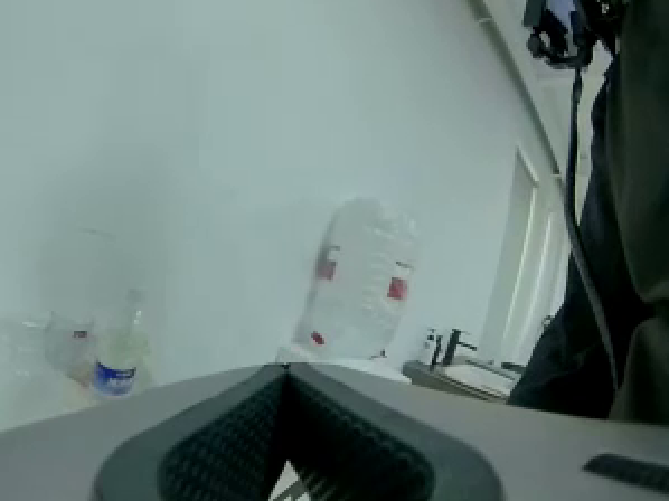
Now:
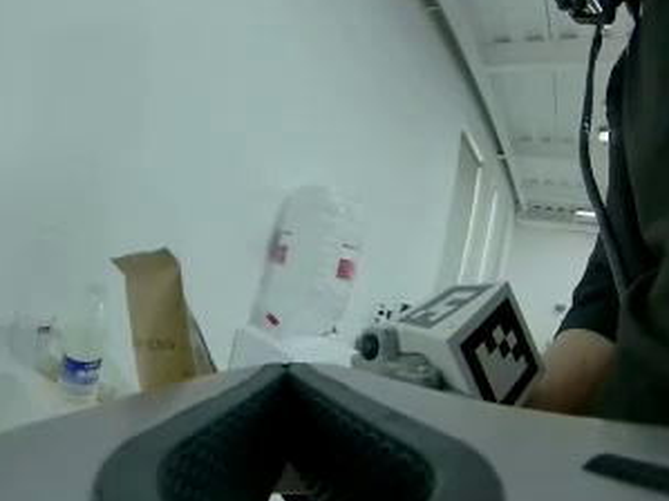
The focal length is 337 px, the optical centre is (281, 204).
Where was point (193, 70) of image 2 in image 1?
[243, 77]
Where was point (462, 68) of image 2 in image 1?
[515, 82]
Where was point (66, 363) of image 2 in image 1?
[98, 370]
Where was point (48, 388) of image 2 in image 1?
[78, 393]
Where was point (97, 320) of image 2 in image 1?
[134, 328]
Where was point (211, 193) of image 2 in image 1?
[259, 203]
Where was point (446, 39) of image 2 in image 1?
[499, 51]
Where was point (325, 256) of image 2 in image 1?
[376, 273]
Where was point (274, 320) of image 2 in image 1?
[319, 340]
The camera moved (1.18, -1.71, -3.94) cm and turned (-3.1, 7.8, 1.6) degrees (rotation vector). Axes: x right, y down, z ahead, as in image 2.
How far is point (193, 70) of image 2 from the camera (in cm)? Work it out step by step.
In image 1: (243, 77)
Lens distortion: too large to triangulate
Depth ~ 86.3 cm
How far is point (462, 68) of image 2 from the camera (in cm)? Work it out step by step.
In image 1: (515, 82)
Lens distortion: too large to triangulate
Depth ~ 256.6 cm
